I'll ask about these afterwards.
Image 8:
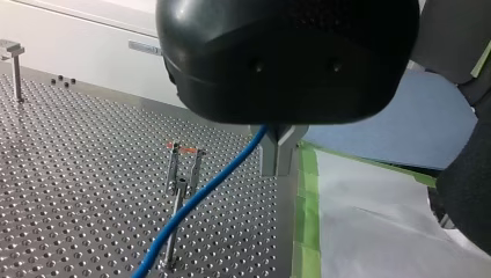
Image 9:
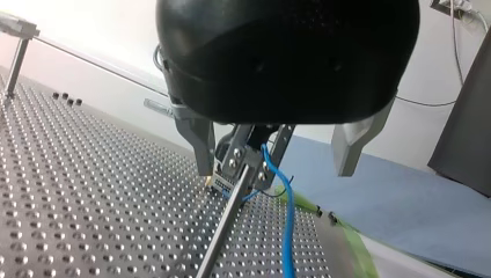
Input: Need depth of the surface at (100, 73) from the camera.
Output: Somewhere near 113.4 centimetres.
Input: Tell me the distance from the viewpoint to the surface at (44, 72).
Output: Roughly 114.5 centimetres from the viewpoint.
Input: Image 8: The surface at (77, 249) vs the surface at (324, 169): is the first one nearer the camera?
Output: yes
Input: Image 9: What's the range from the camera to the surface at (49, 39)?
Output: That's 114.2 centimetres.
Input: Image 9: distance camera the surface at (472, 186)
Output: Around 110.3 centimetres.
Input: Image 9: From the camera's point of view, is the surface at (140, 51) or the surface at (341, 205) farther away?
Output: Farther: the surface at (140, 51)
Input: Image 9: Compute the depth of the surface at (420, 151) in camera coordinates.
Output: 132.3 centimetres from the camera.
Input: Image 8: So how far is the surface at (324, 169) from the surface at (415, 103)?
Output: Estimated: 48.8 centimetres.
